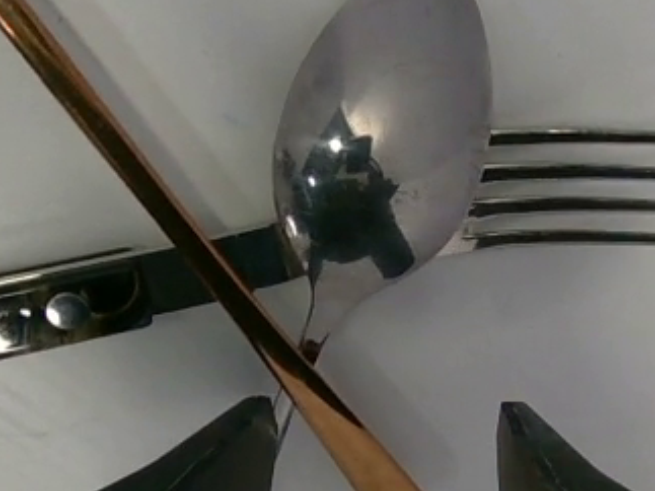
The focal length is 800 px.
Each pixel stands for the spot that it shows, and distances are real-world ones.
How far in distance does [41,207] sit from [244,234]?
0.032m

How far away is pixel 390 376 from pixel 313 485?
3.1 cm

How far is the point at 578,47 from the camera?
5.62 inches

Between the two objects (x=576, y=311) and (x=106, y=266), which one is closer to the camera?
(x=106, y=266)

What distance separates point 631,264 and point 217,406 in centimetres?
9.2

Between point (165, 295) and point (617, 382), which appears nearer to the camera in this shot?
point (165, 295)

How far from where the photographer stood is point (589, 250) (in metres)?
0.162

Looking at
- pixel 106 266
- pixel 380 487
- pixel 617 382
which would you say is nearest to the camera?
pixel 106 266

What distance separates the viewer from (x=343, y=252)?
0.134 meters

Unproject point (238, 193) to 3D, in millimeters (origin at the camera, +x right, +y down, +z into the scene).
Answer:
(-15, -9, 140)

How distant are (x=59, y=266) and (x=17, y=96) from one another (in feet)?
0.089

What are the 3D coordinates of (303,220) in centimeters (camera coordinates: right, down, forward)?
(-0.4, -0.4, 13.3)

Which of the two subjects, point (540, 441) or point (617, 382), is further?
point (617, 382)

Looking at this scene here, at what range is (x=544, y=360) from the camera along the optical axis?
17.2cm

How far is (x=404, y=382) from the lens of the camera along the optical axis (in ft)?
0.545

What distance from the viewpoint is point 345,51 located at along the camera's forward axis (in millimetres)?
127

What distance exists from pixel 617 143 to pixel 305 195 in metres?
0.065

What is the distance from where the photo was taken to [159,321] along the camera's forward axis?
5.78 inches

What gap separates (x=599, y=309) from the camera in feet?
0.558

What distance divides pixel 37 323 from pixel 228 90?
1.91 inches

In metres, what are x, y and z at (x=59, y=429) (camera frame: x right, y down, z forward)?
(-0.050, 0.034, 0.152)

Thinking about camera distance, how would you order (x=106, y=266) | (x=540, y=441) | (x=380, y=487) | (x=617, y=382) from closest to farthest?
(x=540, y=441), (x=106, y=266), (x=380, y=487), (x=617, y=382)

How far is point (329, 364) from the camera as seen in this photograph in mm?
159
